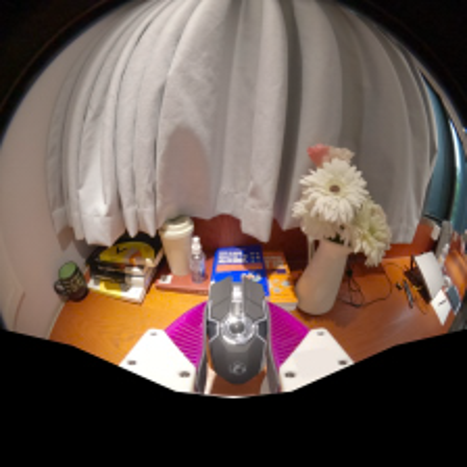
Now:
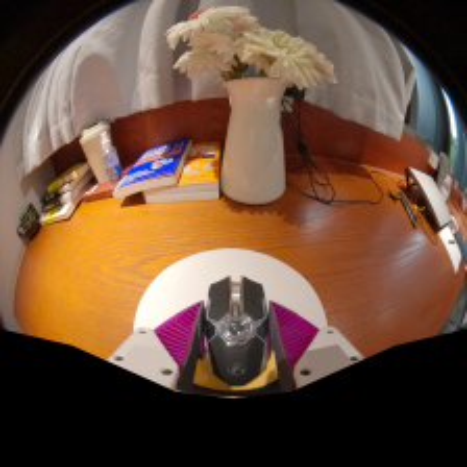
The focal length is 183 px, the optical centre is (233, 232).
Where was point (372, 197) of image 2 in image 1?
[384, 291]
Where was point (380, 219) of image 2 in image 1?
[388, 311]
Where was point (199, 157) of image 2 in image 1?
[274, 271]
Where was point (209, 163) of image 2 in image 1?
[285, 280]
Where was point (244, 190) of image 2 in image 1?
[314, 307]
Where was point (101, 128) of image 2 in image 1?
[189, 228]
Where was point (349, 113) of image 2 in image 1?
hidden
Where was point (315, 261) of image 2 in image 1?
[352, 348]
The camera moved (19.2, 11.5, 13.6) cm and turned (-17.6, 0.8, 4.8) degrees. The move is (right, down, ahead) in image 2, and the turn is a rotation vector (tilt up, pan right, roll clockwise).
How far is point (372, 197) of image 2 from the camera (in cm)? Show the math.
In image 1: (384, 291)
Lens distortion: too large to triangulate
Estimated depth: about 36.0 cm
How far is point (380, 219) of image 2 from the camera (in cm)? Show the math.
In image 1: (388, 311)
Lens distortion: too large to triangulate
Estimated depth: about 30.2 cm
